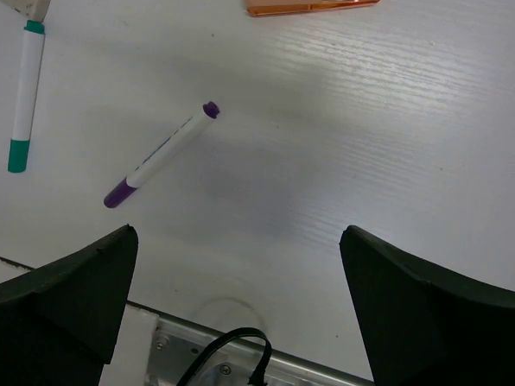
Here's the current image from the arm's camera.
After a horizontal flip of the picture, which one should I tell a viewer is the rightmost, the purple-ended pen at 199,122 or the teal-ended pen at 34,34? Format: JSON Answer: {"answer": "the teal-ended pen"}
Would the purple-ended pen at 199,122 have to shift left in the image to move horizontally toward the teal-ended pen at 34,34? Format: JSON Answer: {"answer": "yes"}
